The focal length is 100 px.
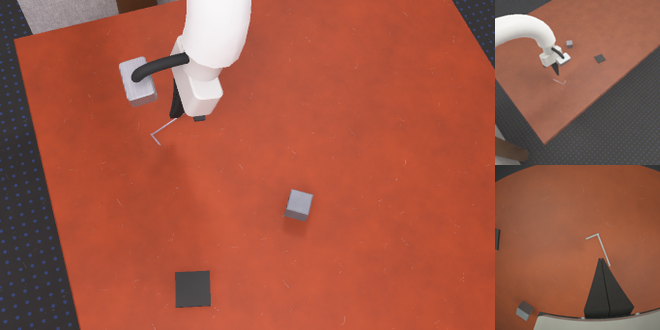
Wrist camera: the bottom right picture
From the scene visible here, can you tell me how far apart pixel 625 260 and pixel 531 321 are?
30.3cm

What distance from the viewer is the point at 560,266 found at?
180 mm

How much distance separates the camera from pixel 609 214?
0.526 ft

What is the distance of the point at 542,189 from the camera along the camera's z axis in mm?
163

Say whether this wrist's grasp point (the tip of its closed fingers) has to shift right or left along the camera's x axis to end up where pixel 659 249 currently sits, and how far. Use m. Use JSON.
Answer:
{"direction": "right", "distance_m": 0.141}

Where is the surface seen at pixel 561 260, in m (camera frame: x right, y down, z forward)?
(-0.029, 0.024, 0.179)

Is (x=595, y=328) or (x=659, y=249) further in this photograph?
(x=659, y=249)

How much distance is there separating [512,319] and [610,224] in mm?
404

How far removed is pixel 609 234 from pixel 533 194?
0.168 metres

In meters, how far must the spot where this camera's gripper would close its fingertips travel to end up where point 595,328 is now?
0.099

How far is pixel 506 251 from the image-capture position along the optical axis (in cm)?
18.7

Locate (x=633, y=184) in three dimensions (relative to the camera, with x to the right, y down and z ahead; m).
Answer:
(0.105, -0.129, 0.146)

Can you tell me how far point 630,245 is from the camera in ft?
0.541

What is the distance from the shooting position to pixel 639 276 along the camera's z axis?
0.172 metres

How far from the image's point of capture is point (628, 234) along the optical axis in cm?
16.2

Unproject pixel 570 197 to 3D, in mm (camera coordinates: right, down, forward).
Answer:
(-15, -89, 161)

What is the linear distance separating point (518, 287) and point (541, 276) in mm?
79

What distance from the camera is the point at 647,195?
0.482 feet

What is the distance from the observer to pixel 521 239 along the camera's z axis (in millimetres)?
179

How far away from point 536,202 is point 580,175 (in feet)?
0.315

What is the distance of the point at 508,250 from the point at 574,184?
191 mm
